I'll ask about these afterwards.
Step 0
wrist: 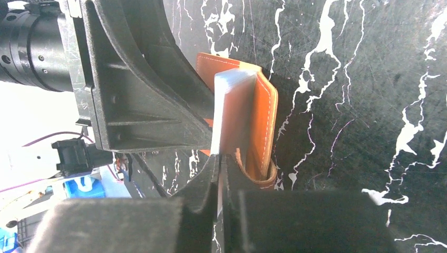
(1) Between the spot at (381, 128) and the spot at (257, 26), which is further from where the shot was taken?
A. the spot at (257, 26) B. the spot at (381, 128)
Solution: A
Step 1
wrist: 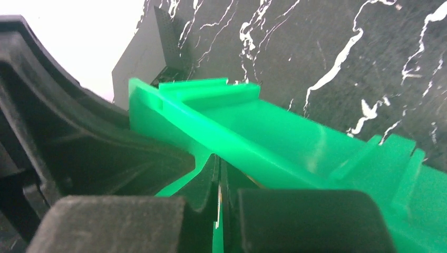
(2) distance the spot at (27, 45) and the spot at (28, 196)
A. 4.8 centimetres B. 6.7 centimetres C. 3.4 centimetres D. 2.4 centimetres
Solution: B
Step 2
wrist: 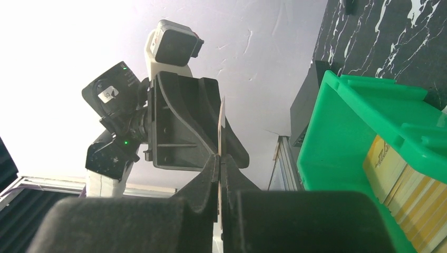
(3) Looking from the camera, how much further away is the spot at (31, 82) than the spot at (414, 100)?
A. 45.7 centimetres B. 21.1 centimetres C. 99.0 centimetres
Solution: A
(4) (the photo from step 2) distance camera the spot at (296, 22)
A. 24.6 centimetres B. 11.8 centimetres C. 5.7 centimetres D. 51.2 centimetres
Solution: D
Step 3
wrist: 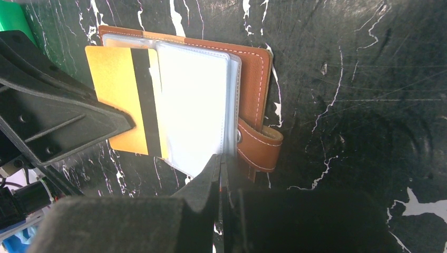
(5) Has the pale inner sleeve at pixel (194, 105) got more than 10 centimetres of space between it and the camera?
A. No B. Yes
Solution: B
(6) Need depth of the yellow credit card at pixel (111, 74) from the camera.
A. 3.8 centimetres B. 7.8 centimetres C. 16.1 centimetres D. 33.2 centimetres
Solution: C
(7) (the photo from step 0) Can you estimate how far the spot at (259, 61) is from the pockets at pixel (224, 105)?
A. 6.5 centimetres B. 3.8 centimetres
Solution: A
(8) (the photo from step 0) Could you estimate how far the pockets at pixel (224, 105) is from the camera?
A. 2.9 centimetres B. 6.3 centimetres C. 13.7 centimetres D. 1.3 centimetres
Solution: C
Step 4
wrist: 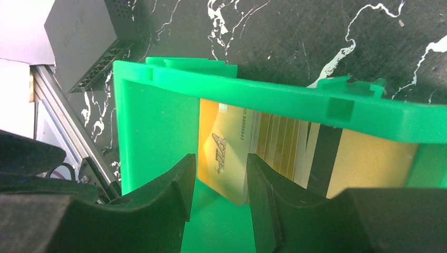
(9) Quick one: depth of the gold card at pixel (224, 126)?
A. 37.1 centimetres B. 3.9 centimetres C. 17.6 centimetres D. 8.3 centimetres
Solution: C
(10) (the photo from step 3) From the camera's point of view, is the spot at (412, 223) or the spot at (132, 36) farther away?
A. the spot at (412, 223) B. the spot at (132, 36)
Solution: B
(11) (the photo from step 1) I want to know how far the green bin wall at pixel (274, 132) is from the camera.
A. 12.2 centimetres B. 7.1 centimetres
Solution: A
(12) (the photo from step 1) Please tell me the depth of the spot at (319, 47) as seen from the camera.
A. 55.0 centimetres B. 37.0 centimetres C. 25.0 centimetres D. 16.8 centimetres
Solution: D
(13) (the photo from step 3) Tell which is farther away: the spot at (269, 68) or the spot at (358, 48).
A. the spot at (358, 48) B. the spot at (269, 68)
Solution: B
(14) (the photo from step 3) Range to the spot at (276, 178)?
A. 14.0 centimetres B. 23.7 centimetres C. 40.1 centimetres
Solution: A
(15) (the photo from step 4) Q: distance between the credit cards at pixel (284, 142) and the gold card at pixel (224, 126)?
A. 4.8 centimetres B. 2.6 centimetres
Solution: A
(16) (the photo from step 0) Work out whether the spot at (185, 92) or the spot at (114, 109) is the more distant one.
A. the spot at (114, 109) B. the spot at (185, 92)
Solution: B
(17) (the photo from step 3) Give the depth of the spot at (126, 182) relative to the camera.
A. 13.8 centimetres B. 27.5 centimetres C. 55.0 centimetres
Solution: B
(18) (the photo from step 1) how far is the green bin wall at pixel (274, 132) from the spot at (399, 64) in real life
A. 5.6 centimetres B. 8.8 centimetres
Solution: B
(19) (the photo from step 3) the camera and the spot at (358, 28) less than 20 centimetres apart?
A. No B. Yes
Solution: B
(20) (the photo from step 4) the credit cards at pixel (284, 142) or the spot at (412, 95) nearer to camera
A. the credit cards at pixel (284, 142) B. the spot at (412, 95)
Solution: B
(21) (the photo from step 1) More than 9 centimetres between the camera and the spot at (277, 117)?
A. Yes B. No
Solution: A
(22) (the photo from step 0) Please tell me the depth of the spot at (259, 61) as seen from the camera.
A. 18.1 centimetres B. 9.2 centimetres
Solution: A
